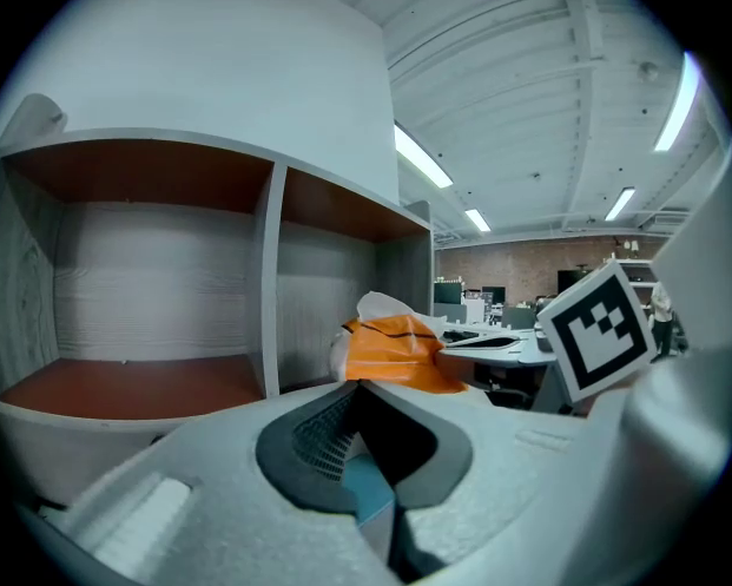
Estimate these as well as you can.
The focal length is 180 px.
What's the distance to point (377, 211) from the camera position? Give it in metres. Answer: The distance from the camera to point (377, 211) is 0.227 metres.
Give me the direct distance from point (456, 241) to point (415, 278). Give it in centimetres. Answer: In the real scene, point (456, 241) and point (415, 278) are separated by 467.6 centimetres, point to point.
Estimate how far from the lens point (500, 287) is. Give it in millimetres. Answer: From where the picture was taken, point (500, 287) is about 3606 millimetres away.
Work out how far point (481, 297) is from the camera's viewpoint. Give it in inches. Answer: The camera is separated from point (481, 297) by 80.2 inches.
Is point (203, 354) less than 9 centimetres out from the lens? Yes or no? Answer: No.
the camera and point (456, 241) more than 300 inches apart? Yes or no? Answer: No.
